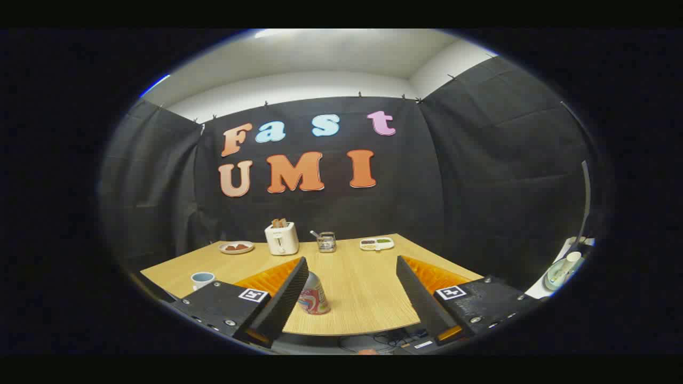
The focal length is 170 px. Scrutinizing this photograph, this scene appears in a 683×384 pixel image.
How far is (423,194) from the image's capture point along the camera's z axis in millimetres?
1034

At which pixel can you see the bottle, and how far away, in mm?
(315,295), 292 mm

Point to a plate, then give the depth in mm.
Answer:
[236, 247], 770 mm

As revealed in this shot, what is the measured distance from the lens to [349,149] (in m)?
1.038

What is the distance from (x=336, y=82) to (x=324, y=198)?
109.0 centimetres

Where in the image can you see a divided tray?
(376,244)

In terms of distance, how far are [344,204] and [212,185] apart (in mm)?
945

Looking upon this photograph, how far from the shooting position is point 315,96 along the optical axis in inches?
42.87

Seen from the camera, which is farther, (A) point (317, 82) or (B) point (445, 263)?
(A) point (317, 82)

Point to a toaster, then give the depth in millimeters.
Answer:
[282, 238], 727 millimeters

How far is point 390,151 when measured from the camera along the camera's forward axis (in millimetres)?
1052

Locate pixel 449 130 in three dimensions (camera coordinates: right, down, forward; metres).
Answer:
(0.652, -0.503, 0.896)

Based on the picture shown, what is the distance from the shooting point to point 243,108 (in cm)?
103.3

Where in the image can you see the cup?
(203, 279)

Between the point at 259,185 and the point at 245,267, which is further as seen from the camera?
the point at 259,185

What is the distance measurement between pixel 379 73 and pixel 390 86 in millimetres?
201

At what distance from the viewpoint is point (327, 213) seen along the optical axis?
103.3cm

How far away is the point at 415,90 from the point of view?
3.726 feet

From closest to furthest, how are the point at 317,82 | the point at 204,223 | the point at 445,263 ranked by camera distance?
1. the point at 445,263
2. the point at 204,223
3. the point at 317,82

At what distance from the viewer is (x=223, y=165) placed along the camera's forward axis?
3.165 ft

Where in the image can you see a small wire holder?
(326,242)

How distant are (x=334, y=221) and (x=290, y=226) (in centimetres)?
30.5

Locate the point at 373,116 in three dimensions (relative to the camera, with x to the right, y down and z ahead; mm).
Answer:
(178, -642, 1045)
